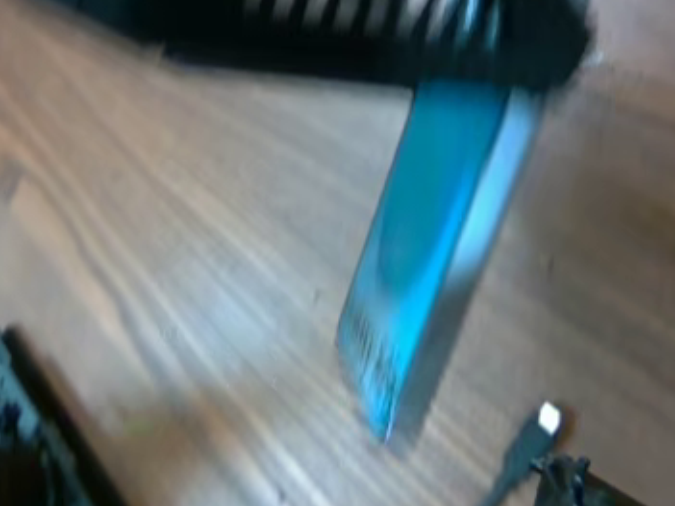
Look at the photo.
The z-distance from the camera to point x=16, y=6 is 20.9 in.
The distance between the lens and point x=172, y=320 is 15.2 in.
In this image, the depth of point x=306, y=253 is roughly 12.6 in.
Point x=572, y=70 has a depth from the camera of 4.5 in.
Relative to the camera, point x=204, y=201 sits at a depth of 14.6 in.
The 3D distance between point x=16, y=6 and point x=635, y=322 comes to 21.6 in.
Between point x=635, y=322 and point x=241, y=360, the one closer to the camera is point x=635, y=322.
